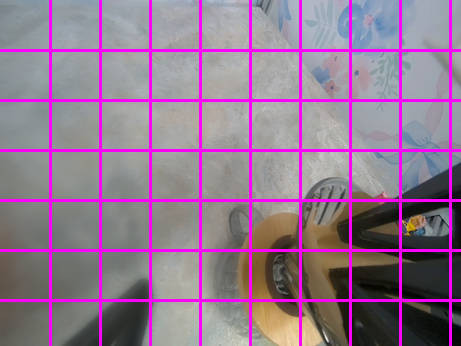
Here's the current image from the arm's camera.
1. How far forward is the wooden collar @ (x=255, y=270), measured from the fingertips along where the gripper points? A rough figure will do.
Approx. 5 cm.
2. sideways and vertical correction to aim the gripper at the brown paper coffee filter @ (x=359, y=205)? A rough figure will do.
The move is 8 cm right and 1 cm up.
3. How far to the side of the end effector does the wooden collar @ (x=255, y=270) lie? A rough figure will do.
Should be 1 cm right.
